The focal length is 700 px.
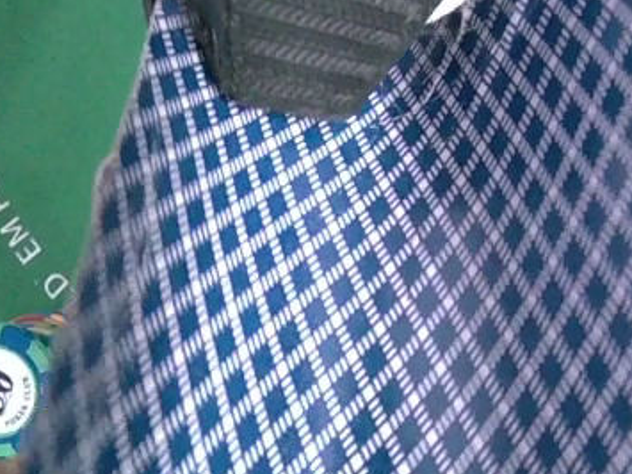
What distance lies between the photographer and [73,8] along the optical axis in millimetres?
294

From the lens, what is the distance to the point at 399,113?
2.79 inches

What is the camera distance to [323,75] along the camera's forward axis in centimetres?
7.4

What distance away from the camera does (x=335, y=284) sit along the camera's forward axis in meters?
0.06

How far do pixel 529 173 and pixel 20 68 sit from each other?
0.29 meters

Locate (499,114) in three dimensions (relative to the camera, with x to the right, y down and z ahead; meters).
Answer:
(0.017, -0.011, 0.063)

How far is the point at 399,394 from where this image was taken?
2.35 inches

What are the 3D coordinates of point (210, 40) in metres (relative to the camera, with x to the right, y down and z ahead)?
(-0.011, -0.020, 0.074)

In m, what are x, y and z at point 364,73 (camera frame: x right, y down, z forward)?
(0.005, -0.018, 0.076)

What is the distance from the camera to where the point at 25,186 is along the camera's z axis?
30.0cm

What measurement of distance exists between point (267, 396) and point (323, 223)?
0.02 meters

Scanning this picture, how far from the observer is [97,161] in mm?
294

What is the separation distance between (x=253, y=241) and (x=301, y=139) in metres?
0.01

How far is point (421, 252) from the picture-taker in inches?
2.51

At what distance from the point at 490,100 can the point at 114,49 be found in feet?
0.84

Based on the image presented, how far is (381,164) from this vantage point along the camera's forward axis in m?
0.07

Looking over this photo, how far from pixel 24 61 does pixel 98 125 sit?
0.04m
